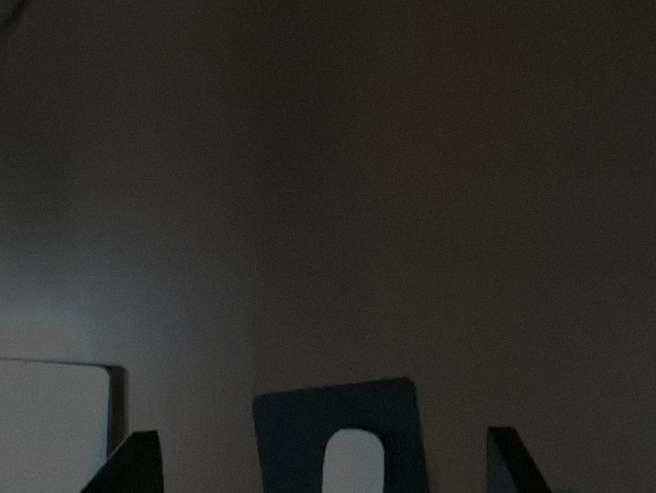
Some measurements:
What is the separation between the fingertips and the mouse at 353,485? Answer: The Euclidean distance from the gripper fingertips to the mouse at 353,485 is 0.402 meters.
